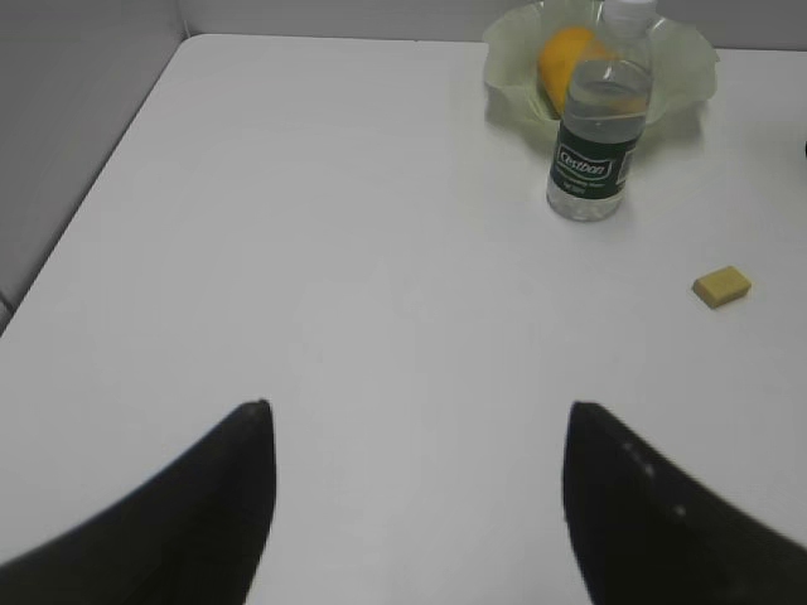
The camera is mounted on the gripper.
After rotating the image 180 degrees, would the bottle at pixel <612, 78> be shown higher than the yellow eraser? No
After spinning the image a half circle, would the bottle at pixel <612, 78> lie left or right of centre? Left
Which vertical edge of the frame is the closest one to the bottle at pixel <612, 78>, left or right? Right
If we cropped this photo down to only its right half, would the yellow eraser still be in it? Yes
